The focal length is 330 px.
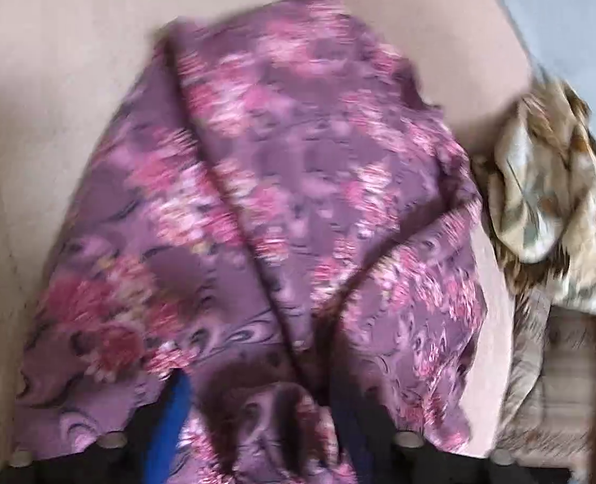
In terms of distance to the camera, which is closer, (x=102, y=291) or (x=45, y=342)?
(x=45, y=342)

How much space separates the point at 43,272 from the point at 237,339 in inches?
4.08

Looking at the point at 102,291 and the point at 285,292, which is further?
the point at 285,292

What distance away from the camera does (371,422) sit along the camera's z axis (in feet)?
0.25

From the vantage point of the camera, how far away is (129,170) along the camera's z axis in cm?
13.1

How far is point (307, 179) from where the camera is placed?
0.21 metres

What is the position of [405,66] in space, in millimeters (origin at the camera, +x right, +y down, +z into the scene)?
(126, -202, 320)

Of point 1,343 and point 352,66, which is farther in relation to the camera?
point 352,66

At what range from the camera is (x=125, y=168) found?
130 mm

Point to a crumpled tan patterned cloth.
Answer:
[552,186]

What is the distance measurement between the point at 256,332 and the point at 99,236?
0.323 ft

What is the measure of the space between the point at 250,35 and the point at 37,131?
0.14 meters

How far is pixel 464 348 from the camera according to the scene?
0.33m

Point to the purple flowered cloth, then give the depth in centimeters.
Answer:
(263,229), 17.3 centimeters

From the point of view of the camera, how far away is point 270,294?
182mm

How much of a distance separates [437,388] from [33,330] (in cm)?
32.4

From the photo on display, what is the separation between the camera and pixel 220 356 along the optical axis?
6.16 inches

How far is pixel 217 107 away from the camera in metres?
0.16

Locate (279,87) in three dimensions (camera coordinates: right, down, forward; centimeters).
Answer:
(-1.0, -10.3, 20.0)
